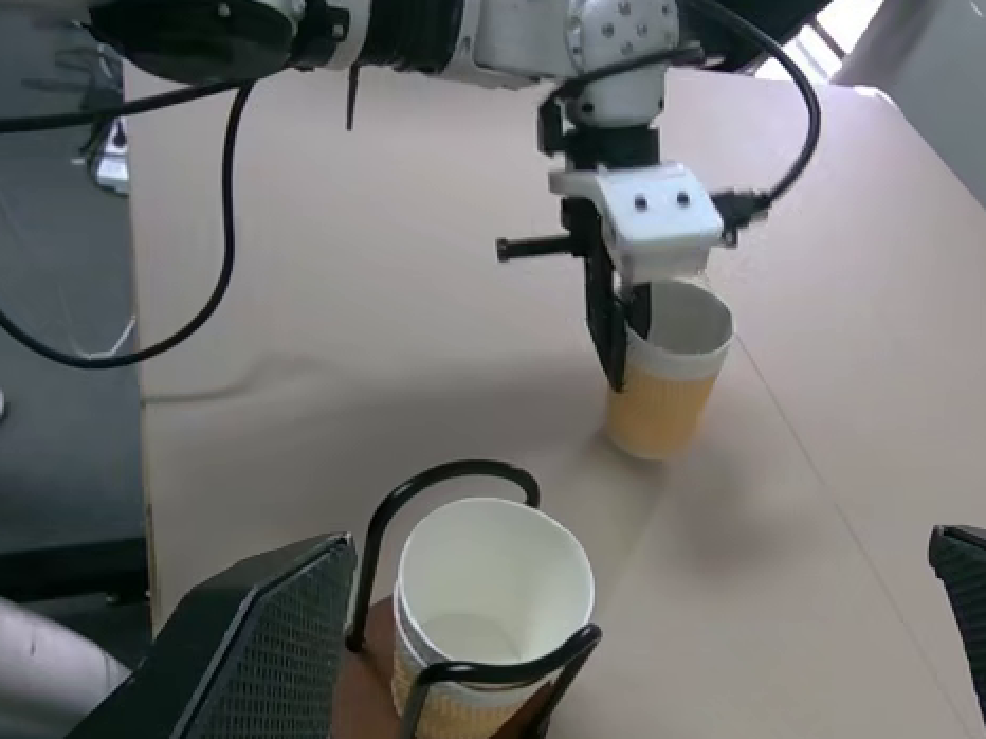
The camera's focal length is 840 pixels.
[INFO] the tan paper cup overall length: 4.0 inches
